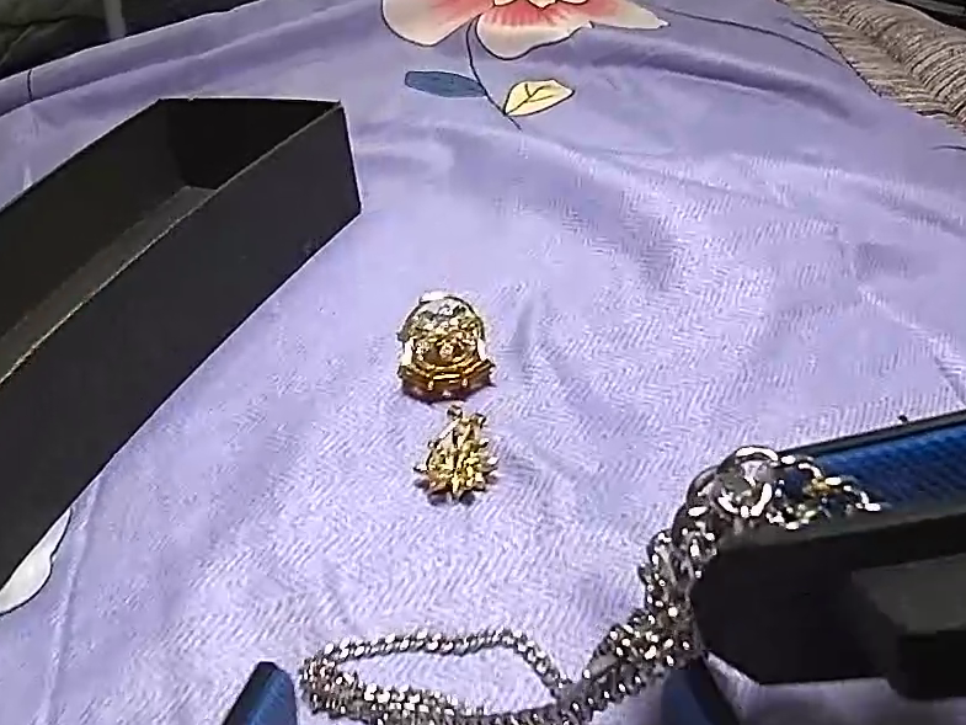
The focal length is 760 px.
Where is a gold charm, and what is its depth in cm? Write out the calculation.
Pixel: (446, 364)
Opposite edges: (442, 292), (446, 399)
Apparent size = √((446 - 442)² + (399 - 292)²) = 107 px
True size ≈ 2.8 cm
Depth = focal length × true size / apparent size = 760 × 2.8 / 107 = 19.9 cm
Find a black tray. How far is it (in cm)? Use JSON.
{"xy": [90, 298], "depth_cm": 16.4}
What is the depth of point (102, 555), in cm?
16.5
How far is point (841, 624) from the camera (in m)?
0.069
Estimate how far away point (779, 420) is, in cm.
17.1
